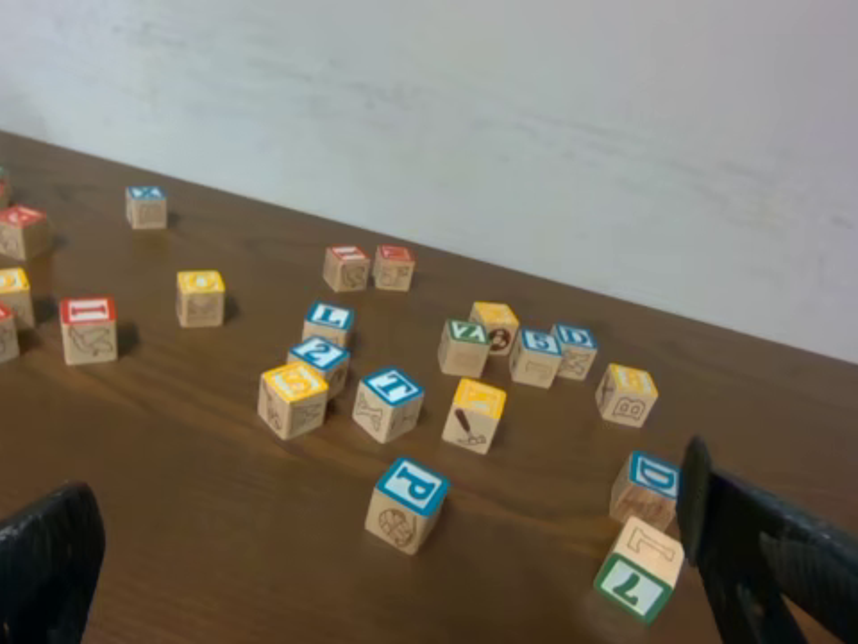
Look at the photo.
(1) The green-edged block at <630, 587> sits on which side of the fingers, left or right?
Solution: right
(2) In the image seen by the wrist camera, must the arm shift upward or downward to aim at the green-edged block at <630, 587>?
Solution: down
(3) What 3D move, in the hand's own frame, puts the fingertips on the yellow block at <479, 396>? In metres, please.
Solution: right by 0.058, down by 0.124, forward by 0.240
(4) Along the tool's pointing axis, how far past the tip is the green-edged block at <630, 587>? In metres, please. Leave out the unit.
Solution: 0.133
